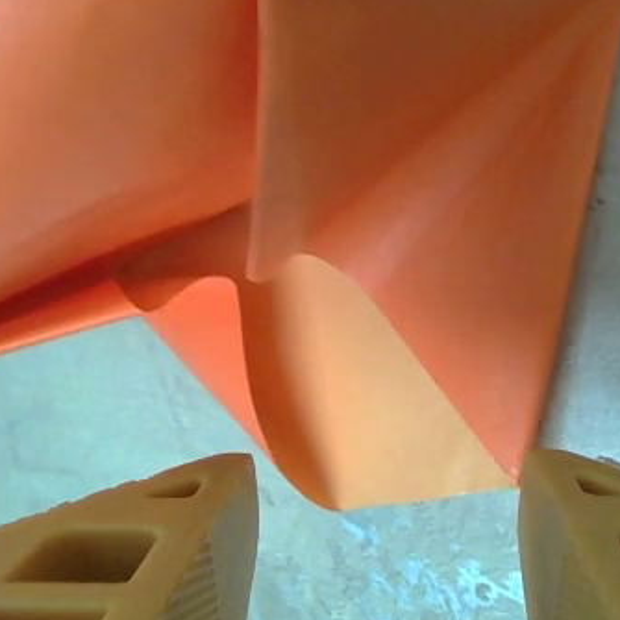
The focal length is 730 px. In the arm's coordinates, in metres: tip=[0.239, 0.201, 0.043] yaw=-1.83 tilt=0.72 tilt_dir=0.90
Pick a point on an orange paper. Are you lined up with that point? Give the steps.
Orange paper: at (239, 65)
Going straight down, the gripper lands at: (511, 406)
Gap right in the image ~ 0.000 m
Gap up in the image ~ 0.053 m
Image right, in the arm's axes = (cos(yaw), sin(yaw)) = (cos(-1.83), sin(-1.83)) = (-0.256, -0.967)
Image up, in the arm's axes = (-sin(yaw), cos(yaw)) = (0.967, -0.256)
Move = gap right * image right + gap up * image up = 0.000 * (-0.256, -0.967) + 0.053 * (0.967, -0.256) = (0.051, -0.014) m
Target = tip + move = (0.239, 0.201) + (0.051, -0.014) = (0.290, 0.187) m
Length of the move = sqrt(0.051**2 + (-0.014)**2) = 0.053 m
Lined up (within 0.02 m)? 0.053 >= 0.02, so no
